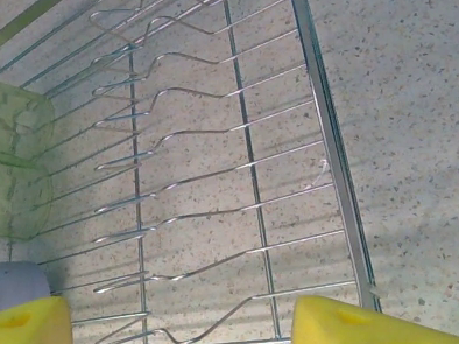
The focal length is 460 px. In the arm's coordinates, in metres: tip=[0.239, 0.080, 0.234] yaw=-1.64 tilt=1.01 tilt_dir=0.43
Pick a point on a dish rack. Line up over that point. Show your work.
Dish rack: pixel (207, 210)
Spot straight below the gripper: (421, 325)
Offset right in the image ≈ -0.142 m
Offset up in the image ≈ 0.090 m
Image right, in the arm's axes = (cos(yaw), sin(yaw)) = (cos(-1.64), sin(-1.64)) = (-0.069, -0.998)
Image up, in the arm's axes = (-sin(yaw), cos(yaw)) = (0.998, -0.069)
Move = offset right × image right + offset up × image up = -0.142 × (-0.069, -0.998) + 0.090 × (0.998, -0.069) = (0.100, 0.136) m
New position = tip + move = (0.239, 0.080) + (0.100, 0.136) = (0.339, 0.216) m
Distance to move = √(0.100² + 0.136²) = 0.169 m
Lined up to begin with (within 0.02 m)? 0.169 ≥ 0.02, so no
